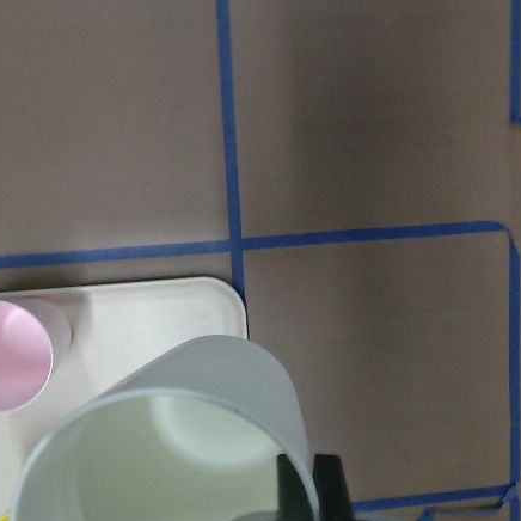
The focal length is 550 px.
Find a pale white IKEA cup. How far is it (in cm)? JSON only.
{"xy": [167, 457], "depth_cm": 20.4}
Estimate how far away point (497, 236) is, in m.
0.478
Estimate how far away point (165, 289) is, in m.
0.457
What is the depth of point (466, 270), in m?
0.480
